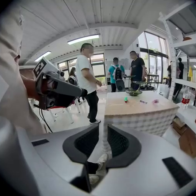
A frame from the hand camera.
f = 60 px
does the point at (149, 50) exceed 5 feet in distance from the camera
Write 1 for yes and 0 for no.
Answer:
1
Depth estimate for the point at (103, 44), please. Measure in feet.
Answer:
Approximately 8 feet.
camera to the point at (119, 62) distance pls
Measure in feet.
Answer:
Approximately 9 feet.
